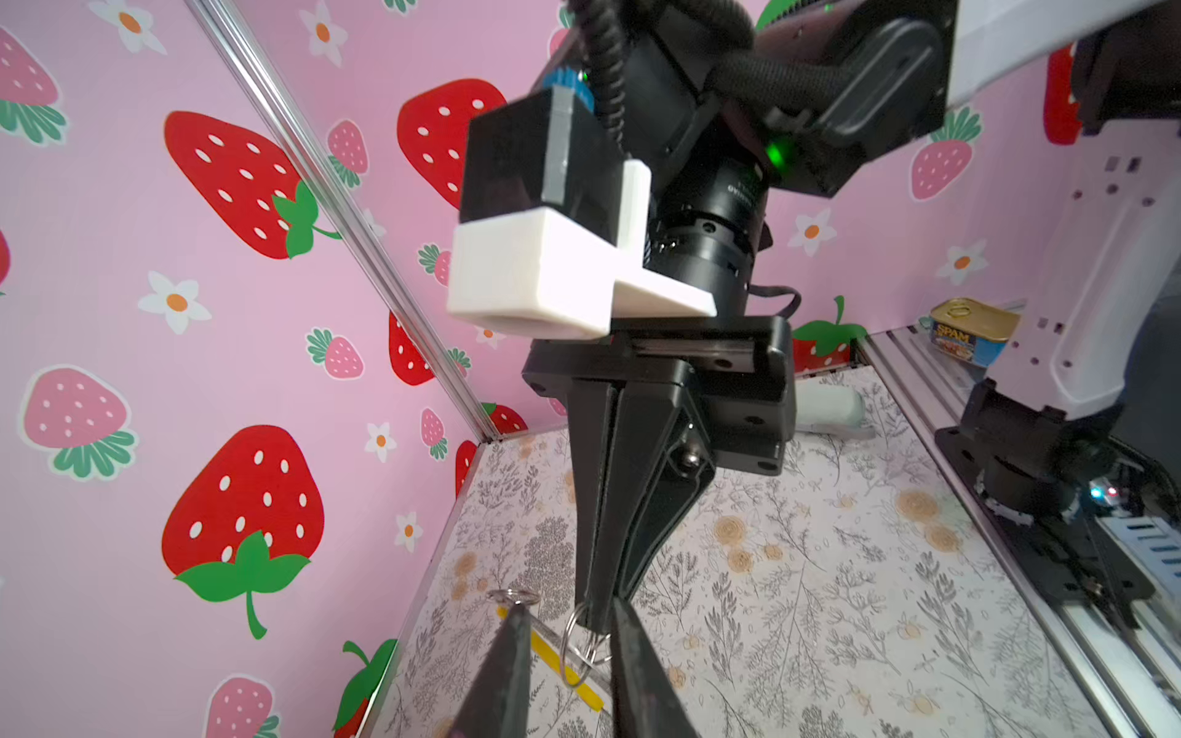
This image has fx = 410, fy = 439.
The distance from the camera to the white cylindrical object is 0.569 m.
